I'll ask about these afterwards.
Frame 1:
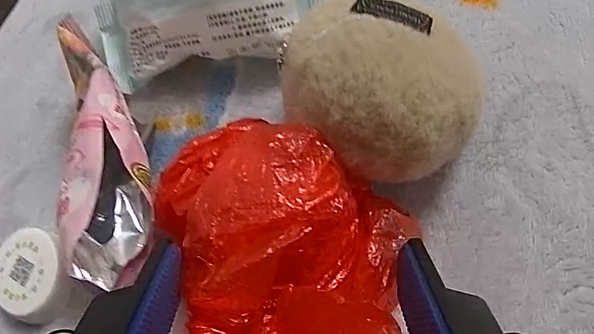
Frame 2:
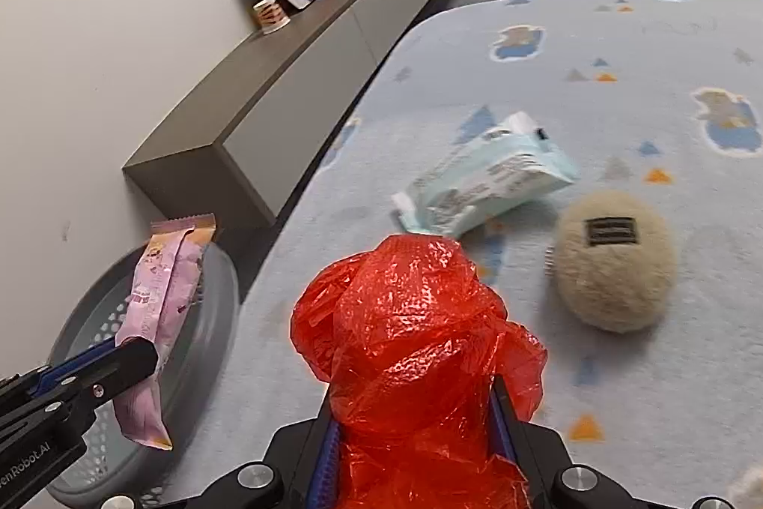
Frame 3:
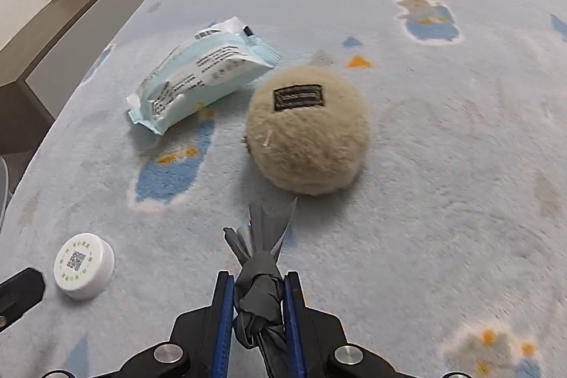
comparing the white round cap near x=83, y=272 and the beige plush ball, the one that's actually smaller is the white round cap.
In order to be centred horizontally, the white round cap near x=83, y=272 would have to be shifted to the right.
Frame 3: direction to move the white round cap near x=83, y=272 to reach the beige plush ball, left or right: right
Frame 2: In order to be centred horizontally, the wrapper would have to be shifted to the right.
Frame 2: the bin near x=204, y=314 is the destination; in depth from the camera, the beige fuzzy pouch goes farther
